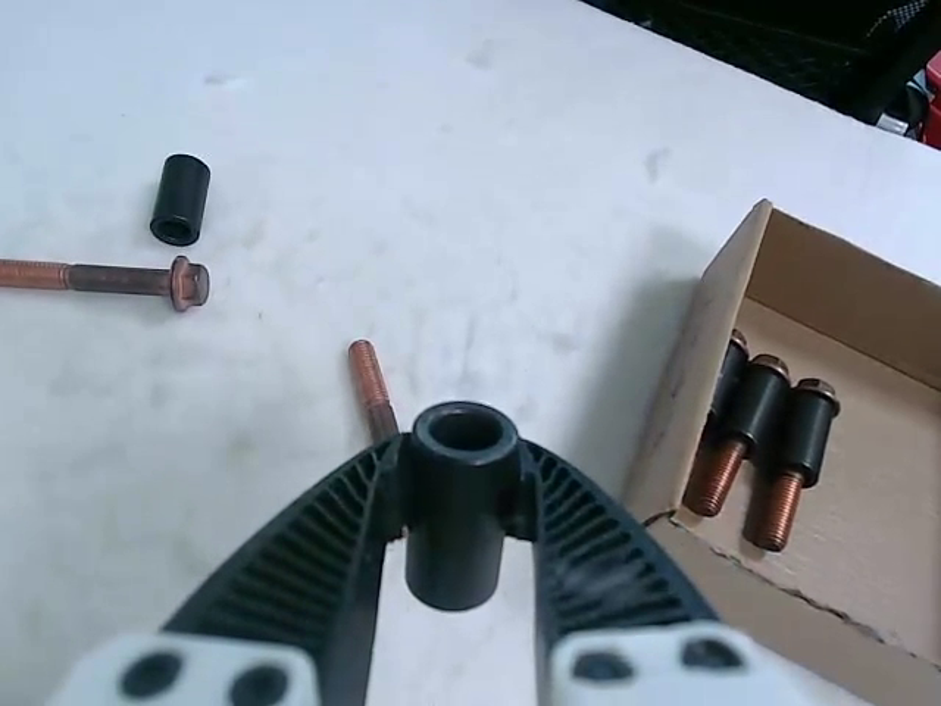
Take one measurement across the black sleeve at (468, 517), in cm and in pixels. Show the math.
Physical size ≈ 4.1 cm
Endpoints: (463, 402), (473, 608)
Apparent size = √((473 − 463)² + (608 − 402)²) = 206 px
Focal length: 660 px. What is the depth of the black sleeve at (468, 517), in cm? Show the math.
Depth = focal length × physical size / apparent size = 660 × 4.1 / 206 = 13.1 cm
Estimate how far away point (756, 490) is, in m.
0.253
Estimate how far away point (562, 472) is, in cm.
11.9
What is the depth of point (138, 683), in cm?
7.1
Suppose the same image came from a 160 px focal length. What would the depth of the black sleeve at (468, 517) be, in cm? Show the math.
Depth = focal length × physical size / apparent size = 160 × 4.1 / 206 = 3.2 cm
